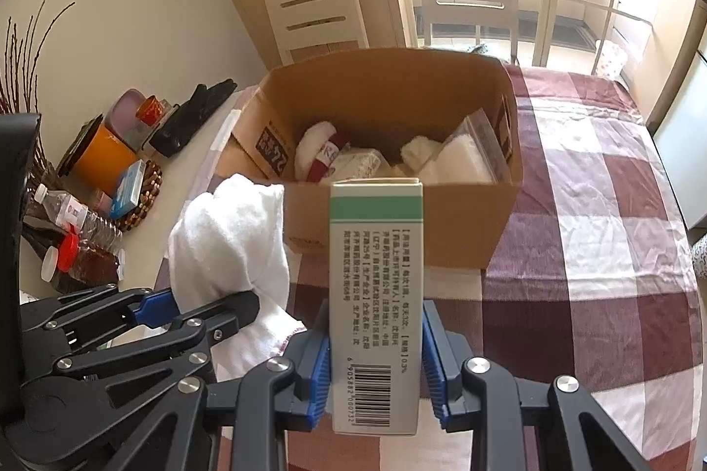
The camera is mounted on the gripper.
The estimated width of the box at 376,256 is 3 cm.
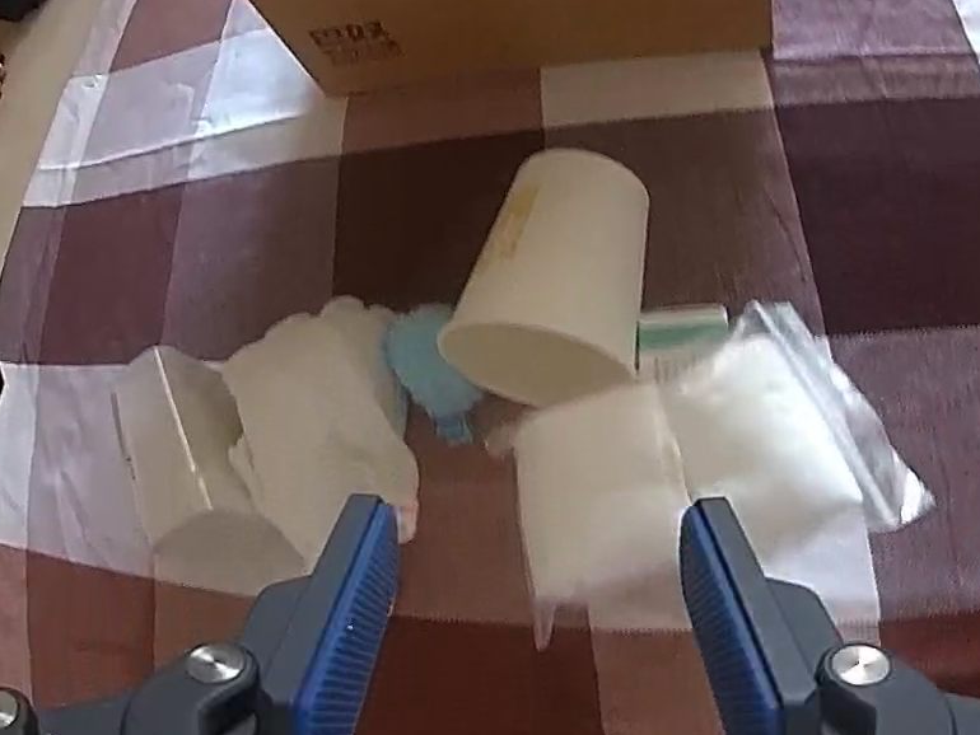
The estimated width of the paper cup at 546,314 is 5 cm.
